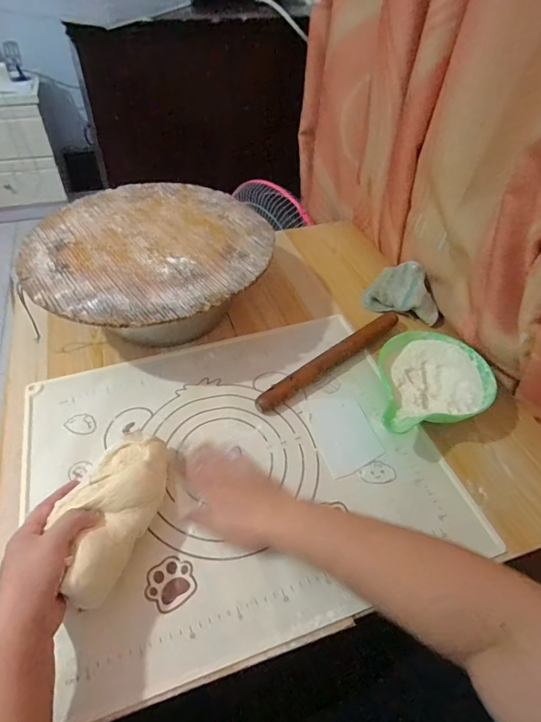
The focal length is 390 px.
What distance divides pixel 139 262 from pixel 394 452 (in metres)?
0.427

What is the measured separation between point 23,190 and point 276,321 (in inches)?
65.29

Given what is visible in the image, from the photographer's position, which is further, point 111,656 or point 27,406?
point 27,406

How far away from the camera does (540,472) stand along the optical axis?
1.671 ft

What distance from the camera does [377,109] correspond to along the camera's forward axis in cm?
69.3

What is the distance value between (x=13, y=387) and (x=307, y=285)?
0.510 m

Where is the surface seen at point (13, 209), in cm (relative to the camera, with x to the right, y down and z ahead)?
(-116.7, -68.3, 174.0)

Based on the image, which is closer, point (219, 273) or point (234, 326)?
point (219, 273)

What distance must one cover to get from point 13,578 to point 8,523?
6.13 inches

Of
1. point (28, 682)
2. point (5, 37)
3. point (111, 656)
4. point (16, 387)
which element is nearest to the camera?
point (28, 682)

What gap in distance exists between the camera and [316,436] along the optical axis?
1.701 ft

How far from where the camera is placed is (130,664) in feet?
1.133

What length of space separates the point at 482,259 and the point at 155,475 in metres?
0.511

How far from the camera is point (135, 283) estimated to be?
510 millimetres

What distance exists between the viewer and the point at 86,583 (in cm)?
32.0

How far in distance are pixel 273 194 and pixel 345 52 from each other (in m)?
0.311

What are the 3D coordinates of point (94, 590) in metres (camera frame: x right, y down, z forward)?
(-0.152, 0.198, 0.324)

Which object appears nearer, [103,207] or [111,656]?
[111,656]

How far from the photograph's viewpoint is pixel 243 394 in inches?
21.83

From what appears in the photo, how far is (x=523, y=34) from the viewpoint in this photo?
438 mm

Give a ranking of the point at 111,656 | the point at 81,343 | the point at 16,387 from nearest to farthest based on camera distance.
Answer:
the point at 111,656 < the point at 16,387 < the point at 81,343

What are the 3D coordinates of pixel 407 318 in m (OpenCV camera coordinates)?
(0.232, -0.071, 0.684)

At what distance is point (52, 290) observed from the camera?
1.622ft
